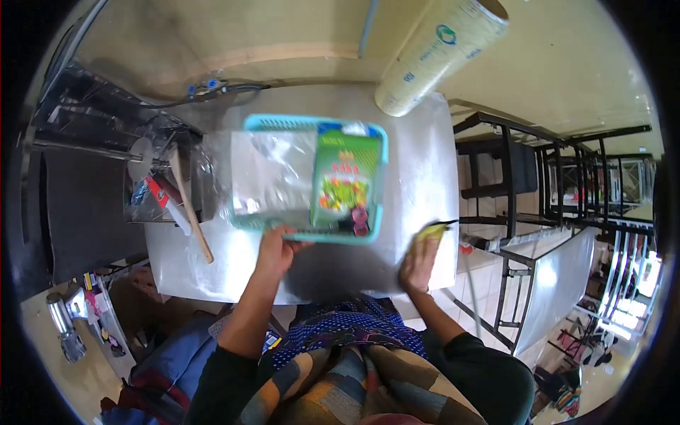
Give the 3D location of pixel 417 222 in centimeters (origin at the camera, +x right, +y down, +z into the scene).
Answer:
(20.5, 3.3, 55.1)

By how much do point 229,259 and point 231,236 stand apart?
6.4 cm

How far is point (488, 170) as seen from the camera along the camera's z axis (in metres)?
1.33

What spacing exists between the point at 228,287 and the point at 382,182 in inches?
20.42

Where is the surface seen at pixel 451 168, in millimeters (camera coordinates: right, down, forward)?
(322, -119, 558)

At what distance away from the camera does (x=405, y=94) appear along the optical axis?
1.325ft

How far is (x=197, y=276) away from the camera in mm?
511

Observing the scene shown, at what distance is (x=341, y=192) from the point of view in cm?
41.4

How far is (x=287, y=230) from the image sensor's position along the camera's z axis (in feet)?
1.33

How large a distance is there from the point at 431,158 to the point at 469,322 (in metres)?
1.54

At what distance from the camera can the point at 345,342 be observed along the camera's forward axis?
0.21 m

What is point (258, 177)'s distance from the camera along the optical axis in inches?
16.17

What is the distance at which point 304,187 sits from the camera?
0.46m

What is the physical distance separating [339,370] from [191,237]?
21.30 inches

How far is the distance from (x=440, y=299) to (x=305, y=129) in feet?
5.09

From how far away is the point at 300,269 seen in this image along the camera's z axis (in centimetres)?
100.0

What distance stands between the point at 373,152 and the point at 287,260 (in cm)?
25.9

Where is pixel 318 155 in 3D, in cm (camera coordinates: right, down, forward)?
(-3.9, -10.3, 40.1)

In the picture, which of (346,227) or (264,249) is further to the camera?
(346,227)
